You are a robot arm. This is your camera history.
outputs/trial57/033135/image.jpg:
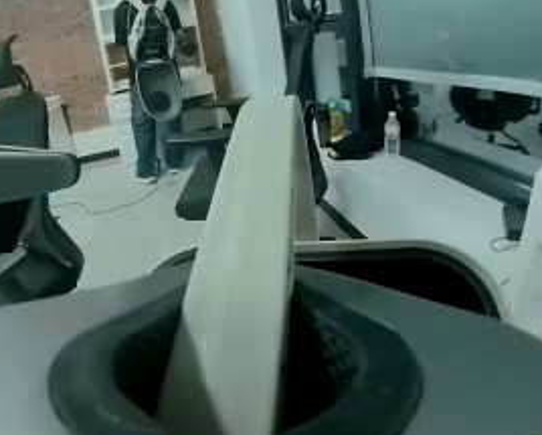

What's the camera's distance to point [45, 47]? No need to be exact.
~8 ft

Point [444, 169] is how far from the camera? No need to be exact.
~4 ft

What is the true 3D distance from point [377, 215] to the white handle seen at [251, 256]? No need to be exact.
~4 ft

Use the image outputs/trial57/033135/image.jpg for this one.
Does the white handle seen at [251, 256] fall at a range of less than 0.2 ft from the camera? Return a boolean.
False

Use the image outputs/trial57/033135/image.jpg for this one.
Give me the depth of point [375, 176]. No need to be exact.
~4 ft

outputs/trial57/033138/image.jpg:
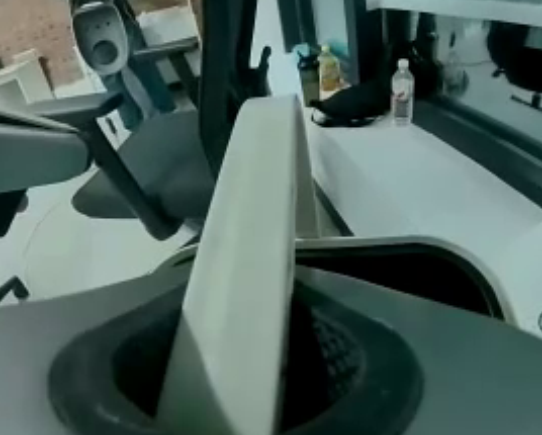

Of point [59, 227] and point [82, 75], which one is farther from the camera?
Point [82, 75]

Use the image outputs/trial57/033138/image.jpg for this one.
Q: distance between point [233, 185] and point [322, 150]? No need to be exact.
~3 ft

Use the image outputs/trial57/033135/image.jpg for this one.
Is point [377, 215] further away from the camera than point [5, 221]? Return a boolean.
True

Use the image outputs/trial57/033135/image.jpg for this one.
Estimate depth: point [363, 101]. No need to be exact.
~5 ft

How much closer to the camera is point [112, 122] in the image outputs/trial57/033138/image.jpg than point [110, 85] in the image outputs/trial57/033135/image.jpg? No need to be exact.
1 ft

